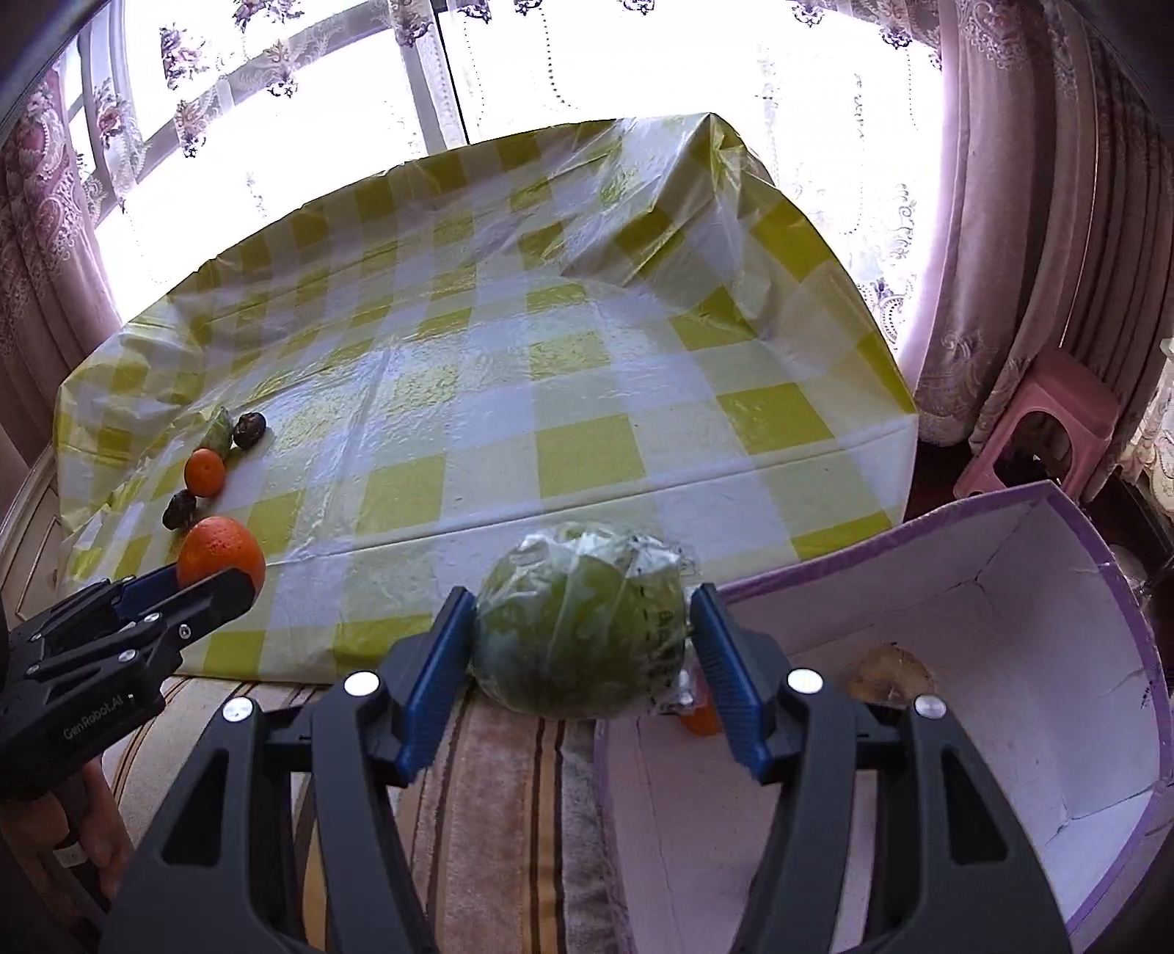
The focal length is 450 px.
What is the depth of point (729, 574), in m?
0.186
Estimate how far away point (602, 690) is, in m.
0.092
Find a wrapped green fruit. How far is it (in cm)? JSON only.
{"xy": [580, 632], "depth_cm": 9.2}
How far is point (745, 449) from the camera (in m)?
0.234
